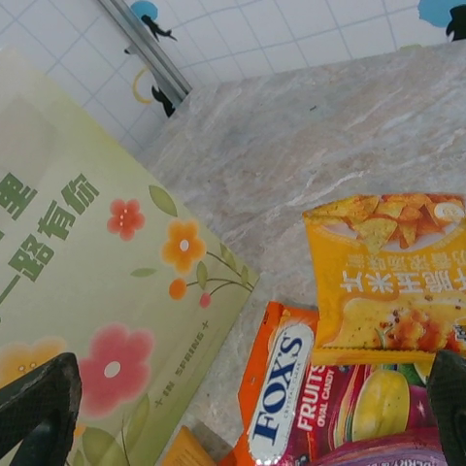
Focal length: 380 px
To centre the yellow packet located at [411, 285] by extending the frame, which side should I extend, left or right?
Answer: Right
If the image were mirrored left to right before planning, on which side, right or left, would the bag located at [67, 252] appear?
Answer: Right
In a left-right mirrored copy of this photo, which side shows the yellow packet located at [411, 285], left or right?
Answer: Left
